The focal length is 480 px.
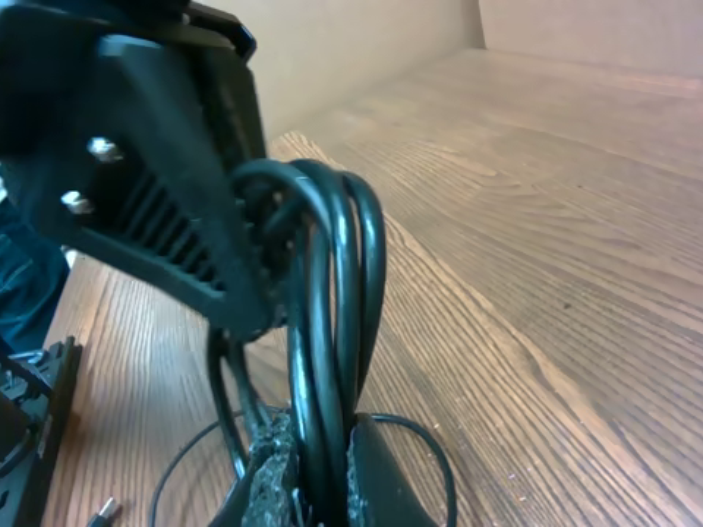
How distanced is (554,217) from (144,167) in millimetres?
381

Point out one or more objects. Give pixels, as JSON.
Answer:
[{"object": "cables", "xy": [340, 293]}]

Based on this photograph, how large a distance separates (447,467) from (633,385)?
11.8cm

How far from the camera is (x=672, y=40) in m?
0.554

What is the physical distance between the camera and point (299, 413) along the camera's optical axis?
85mm

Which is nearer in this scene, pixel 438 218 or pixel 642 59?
pixel 438 218

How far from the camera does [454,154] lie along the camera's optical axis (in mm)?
585

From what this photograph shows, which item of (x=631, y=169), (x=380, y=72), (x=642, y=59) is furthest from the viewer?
(x=380, y=72)

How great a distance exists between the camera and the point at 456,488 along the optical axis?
26.3 centimetres

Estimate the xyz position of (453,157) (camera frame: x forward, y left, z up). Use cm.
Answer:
(58.3, -12.4, 13.0)

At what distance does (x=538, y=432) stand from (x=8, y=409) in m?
0.382

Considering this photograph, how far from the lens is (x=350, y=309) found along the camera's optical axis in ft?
0.311

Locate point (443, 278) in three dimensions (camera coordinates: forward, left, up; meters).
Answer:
(0.407, -0.077, -0.013)

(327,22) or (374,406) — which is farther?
(327,22)

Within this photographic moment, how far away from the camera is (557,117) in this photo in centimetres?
57.6

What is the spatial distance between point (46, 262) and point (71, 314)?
0.421 metres

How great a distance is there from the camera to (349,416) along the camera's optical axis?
3.42 inches

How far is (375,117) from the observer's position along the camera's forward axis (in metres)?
0.789
